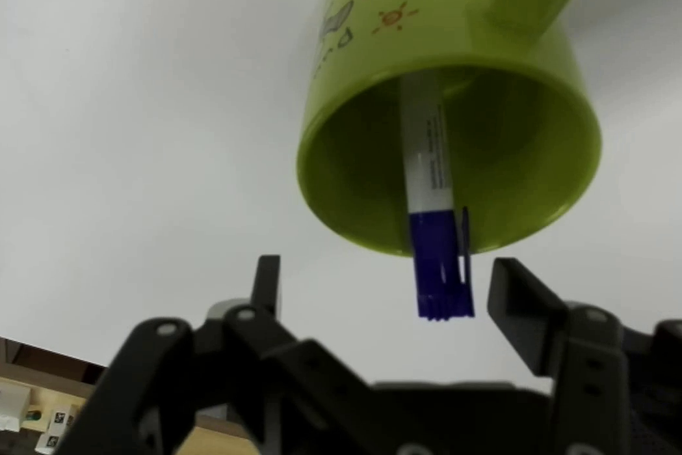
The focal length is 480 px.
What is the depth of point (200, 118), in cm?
26.4
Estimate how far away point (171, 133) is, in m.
0.28
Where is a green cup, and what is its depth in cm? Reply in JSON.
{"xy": [506, 142], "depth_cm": 18.5}
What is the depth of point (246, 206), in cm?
32.2
